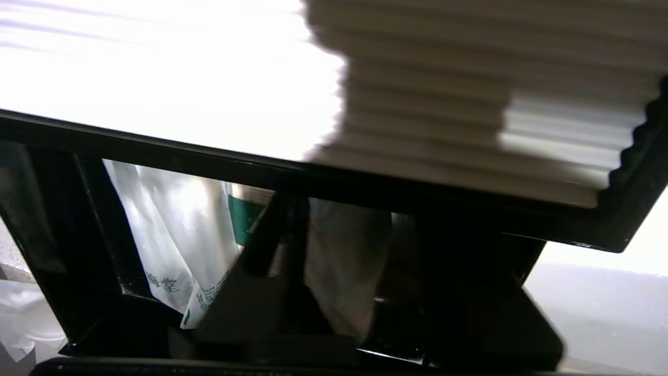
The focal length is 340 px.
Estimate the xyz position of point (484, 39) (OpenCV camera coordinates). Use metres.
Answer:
(0.031, -0.031, 0.069)

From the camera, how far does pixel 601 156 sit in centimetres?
7.6

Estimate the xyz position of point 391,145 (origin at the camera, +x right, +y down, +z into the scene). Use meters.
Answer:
(0.014, -0.011, 0.082)

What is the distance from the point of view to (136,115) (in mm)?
88

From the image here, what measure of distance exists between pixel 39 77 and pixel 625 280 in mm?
375

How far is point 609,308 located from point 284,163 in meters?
0.287

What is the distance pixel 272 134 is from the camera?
0.279ft

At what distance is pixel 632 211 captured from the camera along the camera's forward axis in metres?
0.078

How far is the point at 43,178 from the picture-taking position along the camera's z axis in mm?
152

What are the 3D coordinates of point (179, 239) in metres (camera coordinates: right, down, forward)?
(-0.071, 0.021, 0.155)

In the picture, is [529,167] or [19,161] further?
[19,161]

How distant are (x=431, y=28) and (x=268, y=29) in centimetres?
3.5

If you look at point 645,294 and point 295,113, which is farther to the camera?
point 645,294

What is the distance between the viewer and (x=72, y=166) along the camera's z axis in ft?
0.536

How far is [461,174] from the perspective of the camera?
82mm

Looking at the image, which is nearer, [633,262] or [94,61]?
[94,61]

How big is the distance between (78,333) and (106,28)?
0.183 m

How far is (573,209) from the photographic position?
3.20 inches

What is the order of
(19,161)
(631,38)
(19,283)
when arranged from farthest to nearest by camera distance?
(19,283) → (19,161) → (631,38)

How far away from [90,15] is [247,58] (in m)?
0.039

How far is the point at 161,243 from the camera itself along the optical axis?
162mm

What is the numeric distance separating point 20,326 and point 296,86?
0.927 feet

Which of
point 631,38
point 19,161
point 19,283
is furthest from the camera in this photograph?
point 19,283
